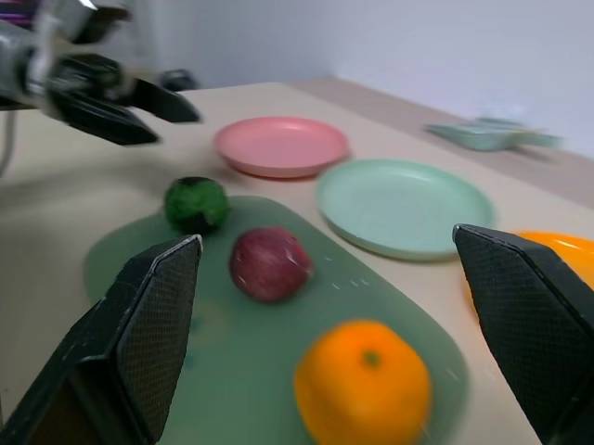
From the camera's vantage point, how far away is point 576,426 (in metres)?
0.06

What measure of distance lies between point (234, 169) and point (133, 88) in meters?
0.17

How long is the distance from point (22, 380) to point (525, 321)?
0.919ft

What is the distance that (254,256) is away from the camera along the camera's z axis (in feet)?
0.88

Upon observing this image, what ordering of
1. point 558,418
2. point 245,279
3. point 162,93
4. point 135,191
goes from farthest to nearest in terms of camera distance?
point 135,191
point 162,93
point 245,279
point 558,418

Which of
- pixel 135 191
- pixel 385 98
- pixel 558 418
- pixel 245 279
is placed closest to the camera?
pixel 558 418

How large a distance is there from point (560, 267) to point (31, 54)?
1.147ft

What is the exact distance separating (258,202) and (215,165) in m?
0.11

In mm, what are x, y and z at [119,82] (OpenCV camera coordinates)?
(-151, -122, 317)

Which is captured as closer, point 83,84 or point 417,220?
point 83,84

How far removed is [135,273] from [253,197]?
35.6 centimetres

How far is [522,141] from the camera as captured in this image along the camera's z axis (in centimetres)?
58.6

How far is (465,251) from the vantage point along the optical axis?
9.4 cm

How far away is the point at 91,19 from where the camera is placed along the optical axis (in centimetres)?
26.1

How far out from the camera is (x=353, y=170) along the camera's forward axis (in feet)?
1.55

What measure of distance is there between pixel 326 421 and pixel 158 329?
0.14 m

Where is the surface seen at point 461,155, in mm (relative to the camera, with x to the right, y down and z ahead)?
(259, -102, 561)

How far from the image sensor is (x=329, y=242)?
35.8 cm

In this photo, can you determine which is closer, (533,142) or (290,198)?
(290,198)

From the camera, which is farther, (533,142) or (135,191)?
(533,142)

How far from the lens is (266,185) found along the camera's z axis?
0.45 meters

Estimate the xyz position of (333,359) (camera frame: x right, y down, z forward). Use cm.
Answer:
(2.1, 7.1, 18.9)

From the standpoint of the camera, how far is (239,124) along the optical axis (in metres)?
0.58
